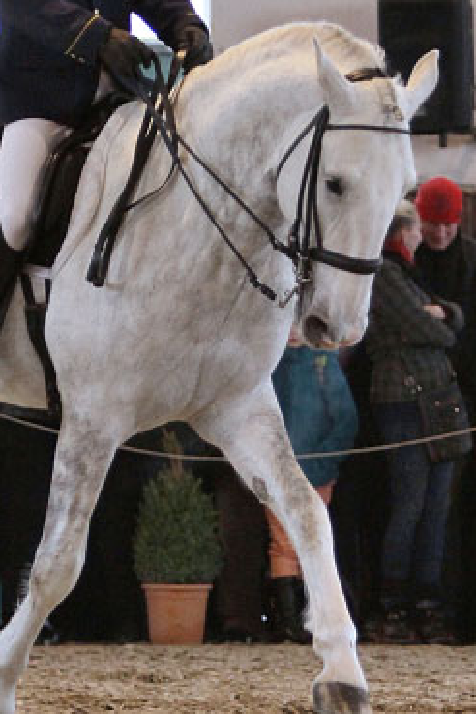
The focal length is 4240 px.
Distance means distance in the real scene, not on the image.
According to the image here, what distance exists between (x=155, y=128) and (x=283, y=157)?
54 cm

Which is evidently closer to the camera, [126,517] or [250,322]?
[250,322]

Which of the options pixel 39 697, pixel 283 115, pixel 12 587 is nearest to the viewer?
pixel 283 115

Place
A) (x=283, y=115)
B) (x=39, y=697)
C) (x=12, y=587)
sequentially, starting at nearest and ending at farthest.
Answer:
(x=283, y=115)
(x=39, y=697)
(x=12, y=587)

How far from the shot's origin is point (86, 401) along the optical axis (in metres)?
11.9

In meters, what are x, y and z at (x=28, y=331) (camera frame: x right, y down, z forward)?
(-0.62, -0.07, 12.51)

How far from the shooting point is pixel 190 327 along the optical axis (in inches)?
466

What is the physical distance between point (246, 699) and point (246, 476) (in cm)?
230

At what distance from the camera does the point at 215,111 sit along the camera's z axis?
11908 mm

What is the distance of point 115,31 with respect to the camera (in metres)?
12.0

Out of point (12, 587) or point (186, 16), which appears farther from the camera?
point (12, 587)

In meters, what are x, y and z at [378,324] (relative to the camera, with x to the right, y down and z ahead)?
(0.65, -0.15, 19.69)

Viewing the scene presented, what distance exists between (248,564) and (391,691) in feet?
16.9

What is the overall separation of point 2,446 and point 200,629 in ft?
4.18

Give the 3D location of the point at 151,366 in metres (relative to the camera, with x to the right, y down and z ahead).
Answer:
(-0.24, 0.03, 11.88)

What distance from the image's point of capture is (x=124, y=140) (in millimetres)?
12181

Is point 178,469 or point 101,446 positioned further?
point 178,469

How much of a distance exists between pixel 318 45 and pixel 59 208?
1.19 metres

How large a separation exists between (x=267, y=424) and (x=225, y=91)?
38.7 inches

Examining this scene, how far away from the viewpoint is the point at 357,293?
11324 mm

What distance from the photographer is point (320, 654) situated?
12053mm

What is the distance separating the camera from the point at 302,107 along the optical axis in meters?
11.6

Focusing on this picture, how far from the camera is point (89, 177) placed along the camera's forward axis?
12.2m
